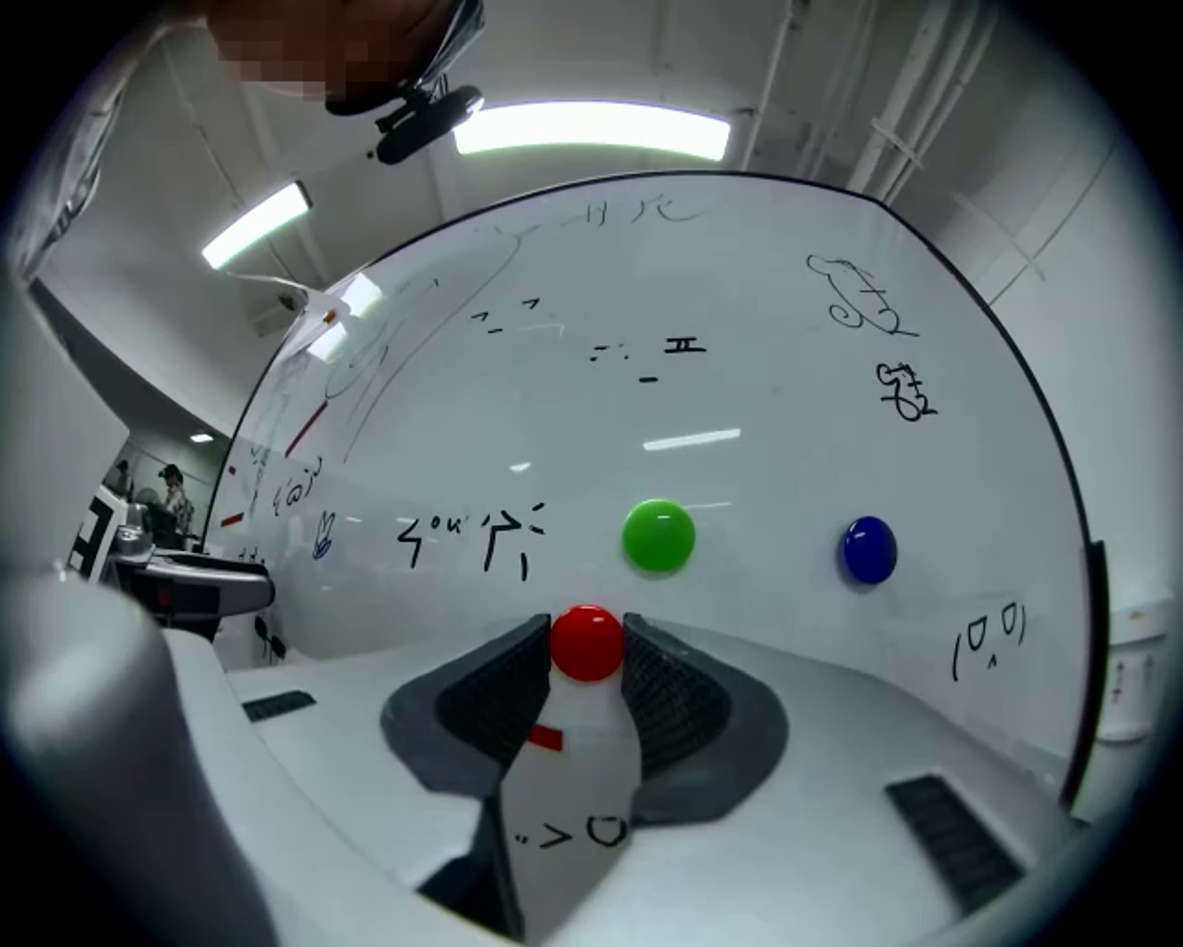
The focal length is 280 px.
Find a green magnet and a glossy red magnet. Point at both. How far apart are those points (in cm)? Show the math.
Green magnet: at (657, 537), depth ≈ 10.9 cm
Glossy red magnet: at (590, 640), depth ≈ 10.4 cm
Difference across the image ≈ 5.0 cm
Depth difference = 10.9 - 10.4 = 0.5 cm
Straight-line distance = sqrt(difference across the image^2 + depth difference^2) = sqrt(5.0^2 + 0.5^2) = 5.0 cm
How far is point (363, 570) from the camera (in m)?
0.14
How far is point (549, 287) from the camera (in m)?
0.20
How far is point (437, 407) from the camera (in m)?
0.17
